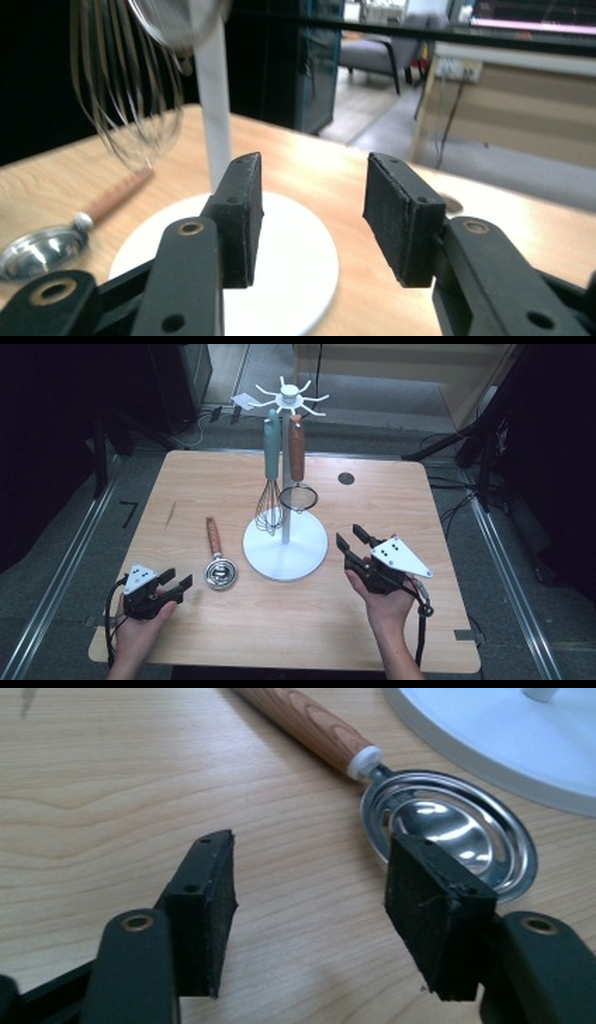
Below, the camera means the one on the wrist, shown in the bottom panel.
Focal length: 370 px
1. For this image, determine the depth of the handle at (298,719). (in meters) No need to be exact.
0.18 m.
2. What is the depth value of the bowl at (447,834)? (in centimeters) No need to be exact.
16 cm.
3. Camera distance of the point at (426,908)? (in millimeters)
84 mm.
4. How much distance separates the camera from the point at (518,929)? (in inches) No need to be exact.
3 in.
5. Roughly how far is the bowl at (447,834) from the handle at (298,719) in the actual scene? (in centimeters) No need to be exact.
9 cm.
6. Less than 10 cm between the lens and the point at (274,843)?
Nope.
